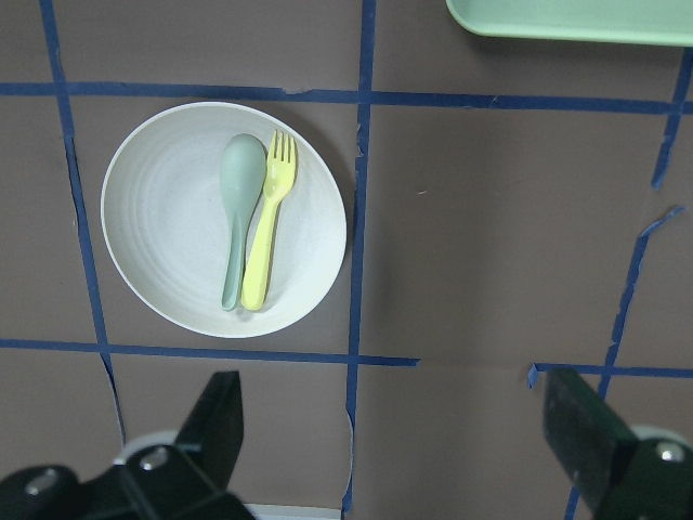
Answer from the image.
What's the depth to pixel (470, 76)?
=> 381 mm
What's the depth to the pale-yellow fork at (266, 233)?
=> 420 mm
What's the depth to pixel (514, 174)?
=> 408 mm
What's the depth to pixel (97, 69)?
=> 389 mm
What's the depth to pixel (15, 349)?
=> 483 mm
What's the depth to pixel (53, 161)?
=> 417 mm
